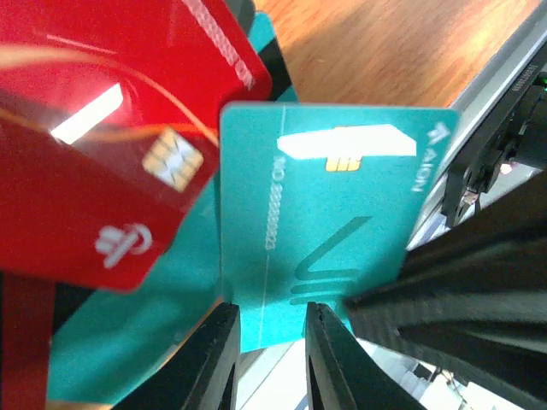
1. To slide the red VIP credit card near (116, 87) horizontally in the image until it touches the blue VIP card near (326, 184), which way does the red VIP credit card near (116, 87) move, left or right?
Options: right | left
right
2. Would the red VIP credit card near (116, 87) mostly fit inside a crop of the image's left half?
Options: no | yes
yes
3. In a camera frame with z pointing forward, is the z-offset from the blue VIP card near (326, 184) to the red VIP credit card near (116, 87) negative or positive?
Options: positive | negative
negative
